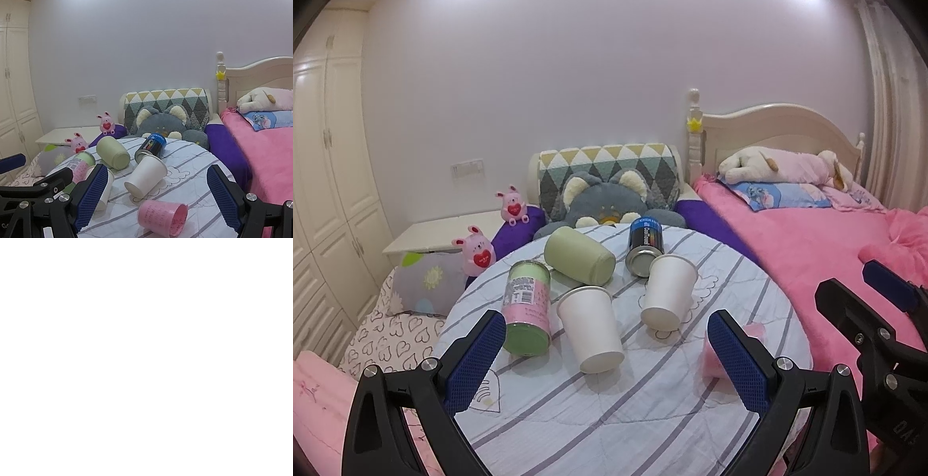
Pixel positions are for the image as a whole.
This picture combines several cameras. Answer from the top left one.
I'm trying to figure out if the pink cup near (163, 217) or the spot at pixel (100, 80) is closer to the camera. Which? pink cup near (163, 217)
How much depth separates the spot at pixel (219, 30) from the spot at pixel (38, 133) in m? 0.753
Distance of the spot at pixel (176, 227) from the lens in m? 0.221
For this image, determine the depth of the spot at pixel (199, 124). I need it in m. 1.082
